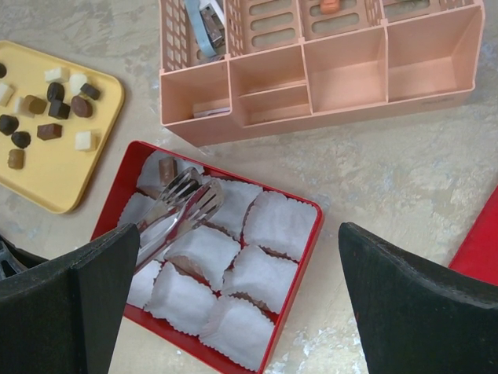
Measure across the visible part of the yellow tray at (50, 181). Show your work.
Real size ≈ 22.4 cm
Edge pixels: (5, 186), (63, 60)
Size in pixels = sqrt((63 - 5)^2 + (186 - 60)^2) = 139 px
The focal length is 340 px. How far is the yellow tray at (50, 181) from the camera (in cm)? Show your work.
Depth = focal length * real size / size in pixels = 340 * 22.4 / 139 = 54.8 cm
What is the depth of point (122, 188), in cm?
43.9
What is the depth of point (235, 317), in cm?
39.8
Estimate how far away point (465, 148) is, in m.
0.370
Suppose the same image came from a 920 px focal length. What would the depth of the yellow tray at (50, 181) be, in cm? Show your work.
Depth = focal length * real size / size in pixels = 920 * 22.4 / 139 = 148.3 cm
